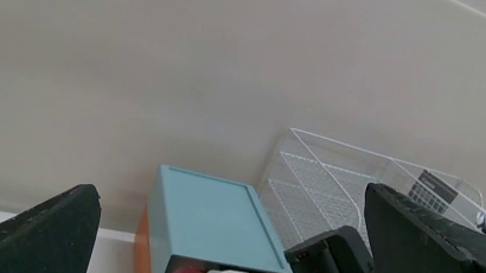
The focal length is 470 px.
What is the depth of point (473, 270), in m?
0.078
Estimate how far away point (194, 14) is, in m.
0.698
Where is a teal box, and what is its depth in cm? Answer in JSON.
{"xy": [210, 222], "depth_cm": 61.5}
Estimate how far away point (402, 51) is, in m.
0.806
